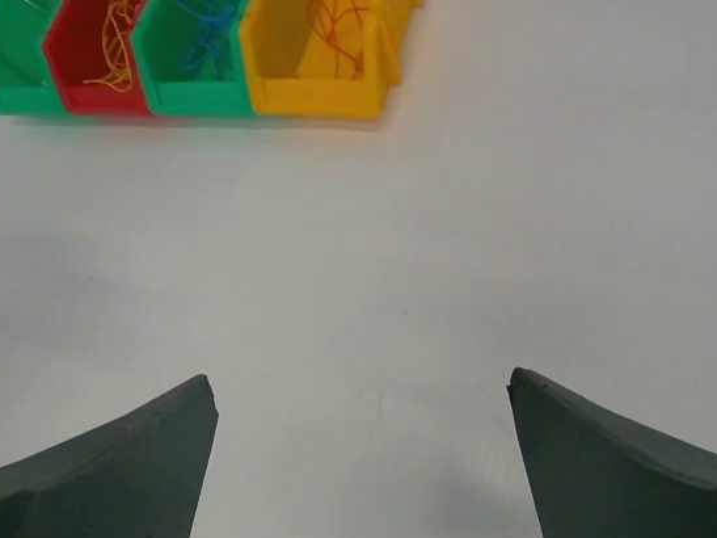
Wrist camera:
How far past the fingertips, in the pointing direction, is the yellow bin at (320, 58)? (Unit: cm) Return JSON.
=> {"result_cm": 41.8}
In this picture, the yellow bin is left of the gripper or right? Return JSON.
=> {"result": "left"}
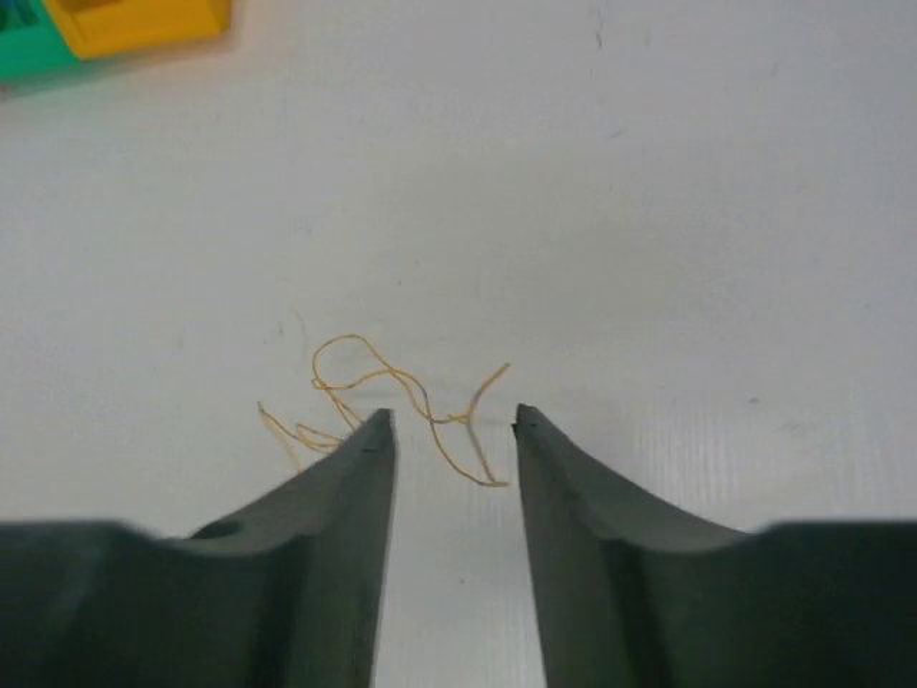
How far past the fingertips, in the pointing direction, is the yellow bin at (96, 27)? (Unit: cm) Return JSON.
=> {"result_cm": 35.7}
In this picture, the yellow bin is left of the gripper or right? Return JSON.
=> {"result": "left"}
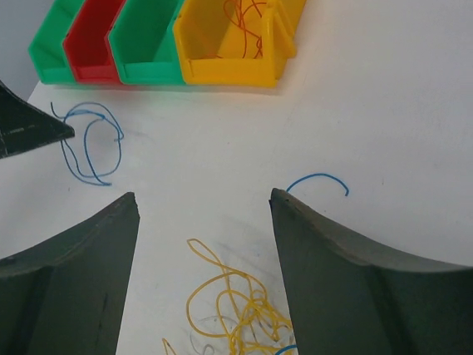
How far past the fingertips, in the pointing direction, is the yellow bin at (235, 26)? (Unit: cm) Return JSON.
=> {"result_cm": 32.4}
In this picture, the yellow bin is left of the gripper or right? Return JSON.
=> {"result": "right"}
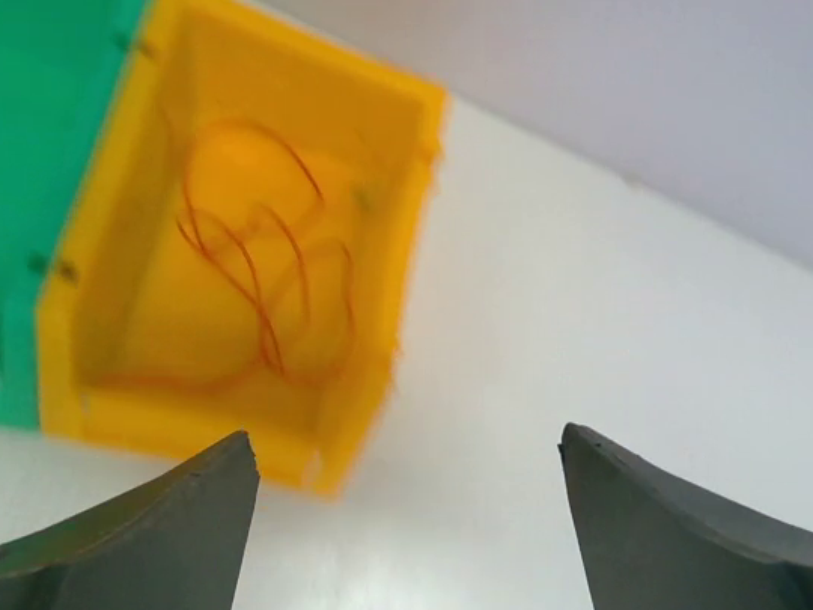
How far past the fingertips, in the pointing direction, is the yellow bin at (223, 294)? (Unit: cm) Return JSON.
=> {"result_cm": 12.7}
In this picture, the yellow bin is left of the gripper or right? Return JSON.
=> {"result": "left"}
